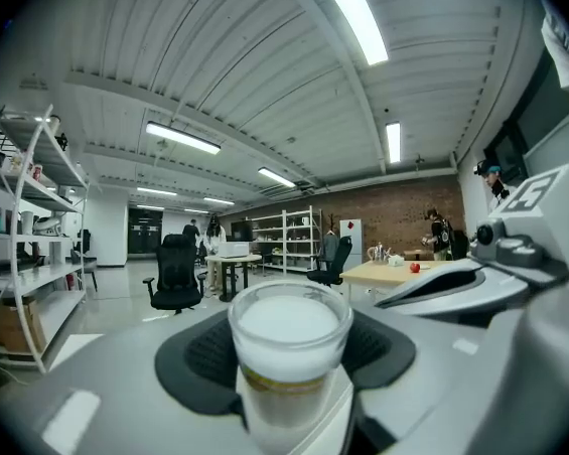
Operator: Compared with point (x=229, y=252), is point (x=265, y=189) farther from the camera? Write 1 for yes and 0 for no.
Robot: 1
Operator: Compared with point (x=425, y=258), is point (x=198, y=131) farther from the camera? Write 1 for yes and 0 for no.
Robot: 0
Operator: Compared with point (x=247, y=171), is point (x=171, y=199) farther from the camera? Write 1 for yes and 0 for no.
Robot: 1
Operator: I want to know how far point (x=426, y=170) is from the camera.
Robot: around 2.44 m
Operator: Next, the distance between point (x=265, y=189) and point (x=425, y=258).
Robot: around 4.58 m
